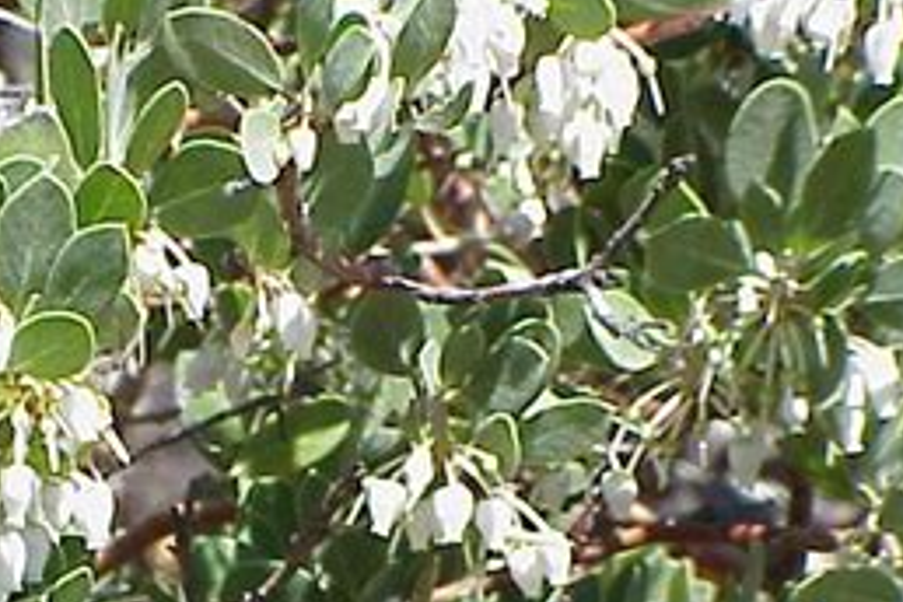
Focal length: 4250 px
<question>Before I go further, how long is the flower cluster at pixel x=467, y=509? No need to be exact.</question>
<answer>Approx. 4 centimetres</answer>
<question>What is the distance between the bare branch fork at pixel x=540, y=278 and the flower cluster at pixel x=467, y=509, measured point to point? No need to be exact.</question>
<answer>Approx. 8 centimetres</answer>
